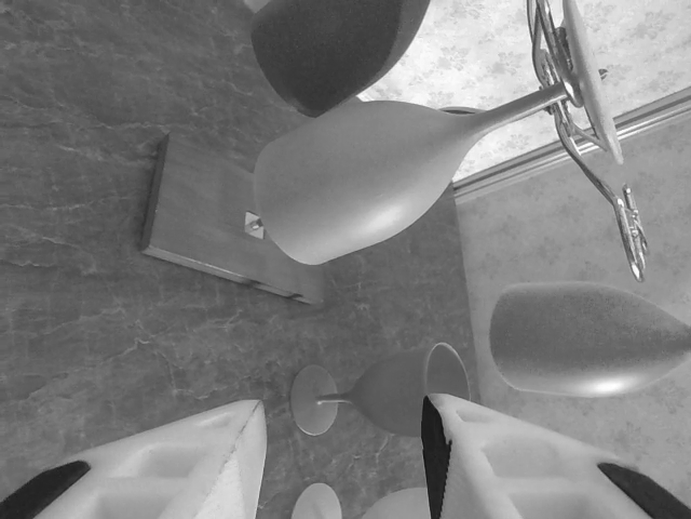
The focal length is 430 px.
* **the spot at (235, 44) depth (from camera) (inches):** 20.8
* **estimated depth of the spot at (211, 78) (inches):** 19.0
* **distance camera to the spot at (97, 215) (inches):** 13.6
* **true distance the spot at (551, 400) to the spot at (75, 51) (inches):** 34.1
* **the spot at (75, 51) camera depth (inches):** 14.4
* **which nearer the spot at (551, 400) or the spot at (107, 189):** spot at (107, 189)
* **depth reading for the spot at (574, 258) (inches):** 32.3
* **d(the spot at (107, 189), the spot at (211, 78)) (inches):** 7.9
